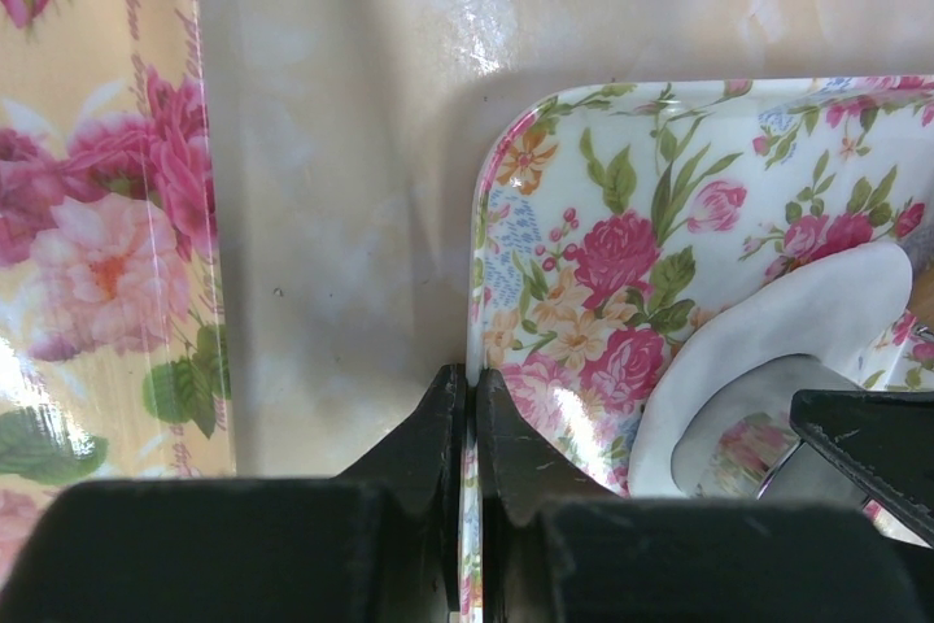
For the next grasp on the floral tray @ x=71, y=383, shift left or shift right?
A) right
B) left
B
